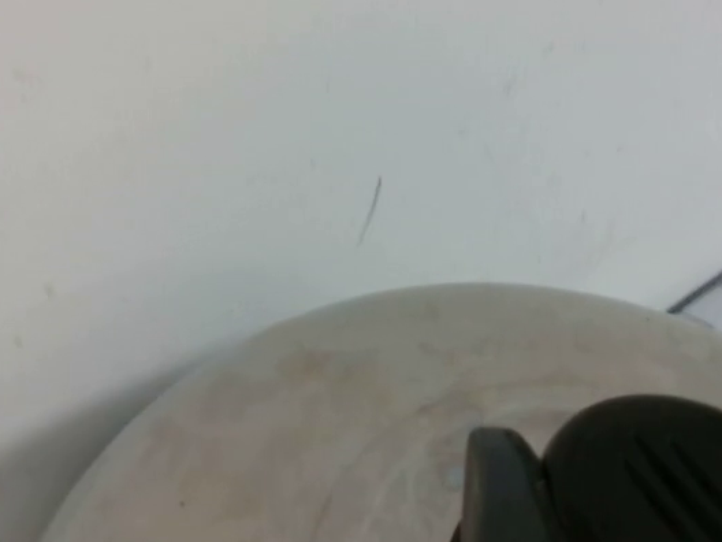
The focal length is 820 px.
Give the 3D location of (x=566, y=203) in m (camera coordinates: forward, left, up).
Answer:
(0.373, -0.091, 0.030)

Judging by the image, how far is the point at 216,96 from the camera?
0.213m

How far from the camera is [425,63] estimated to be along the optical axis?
0.263m

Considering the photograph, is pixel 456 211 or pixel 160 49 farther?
pixel 456 211

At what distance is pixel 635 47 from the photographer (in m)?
0.349

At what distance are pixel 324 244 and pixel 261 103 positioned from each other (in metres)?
0.061

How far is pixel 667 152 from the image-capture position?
427mm

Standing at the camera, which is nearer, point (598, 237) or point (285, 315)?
point (285, 315)

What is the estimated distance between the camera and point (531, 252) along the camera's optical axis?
37.2 centimetres

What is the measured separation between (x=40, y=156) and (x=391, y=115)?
0.378 ft

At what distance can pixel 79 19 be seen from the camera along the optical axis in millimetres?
179

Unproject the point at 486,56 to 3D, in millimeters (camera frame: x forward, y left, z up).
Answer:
(283, -42, 72)

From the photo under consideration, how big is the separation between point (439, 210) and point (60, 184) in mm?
150

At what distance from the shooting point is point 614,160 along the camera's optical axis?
38.7 centimetres

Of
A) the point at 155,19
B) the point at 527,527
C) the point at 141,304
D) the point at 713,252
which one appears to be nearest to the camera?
the point at 527,527

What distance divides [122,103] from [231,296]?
75 mm

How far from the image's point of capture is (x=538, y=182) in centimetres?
34.7

